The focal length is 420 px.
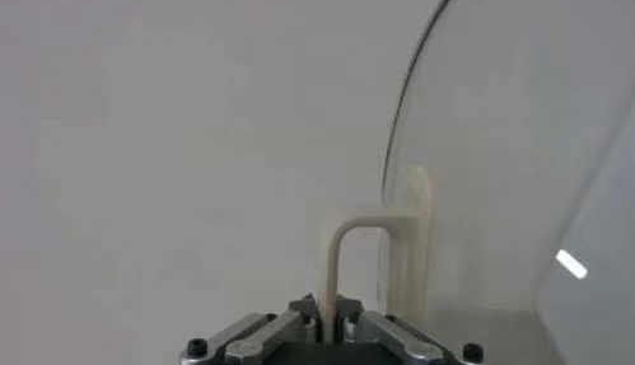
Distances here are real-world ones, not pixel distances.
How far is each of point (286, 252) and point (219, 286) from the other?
115mm

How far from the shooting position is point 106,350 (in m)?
0.625

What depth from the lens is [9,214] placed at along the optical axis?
59.5 centimetres

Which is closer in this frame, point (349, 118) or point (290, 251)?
point (349, 118)

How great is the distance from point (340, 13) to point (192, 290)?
0.413m

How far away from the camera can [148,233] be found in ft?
1.838

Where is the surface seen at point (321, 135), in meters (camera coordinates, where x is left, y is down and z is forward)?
(-0.004, -0.056, 0.511)

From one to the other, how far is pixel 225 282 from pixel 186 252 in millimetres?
70

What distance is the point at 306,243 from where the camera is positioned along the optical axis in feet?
1.795

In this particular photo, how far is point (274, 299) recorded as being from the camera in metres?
0.577

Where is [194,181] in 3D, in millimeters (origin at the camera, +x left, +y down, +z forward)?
(160, -1, 539)

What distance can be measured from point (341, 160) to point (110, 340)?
45.6 centimetres

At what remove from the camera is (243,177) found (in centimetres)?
53.1

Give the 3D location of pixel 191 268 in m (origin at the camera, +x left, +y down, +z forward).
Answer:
(0.175, 0.120, 0.572)

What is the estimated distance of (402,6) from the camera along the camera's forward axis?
0.477 m

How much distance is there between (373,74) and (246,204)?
0.221 metres

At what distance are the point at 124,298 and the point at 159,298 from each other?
0.055m

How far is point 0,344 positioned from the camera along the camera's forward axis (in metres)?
0.639

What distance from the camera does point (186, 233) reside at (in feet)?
1.813
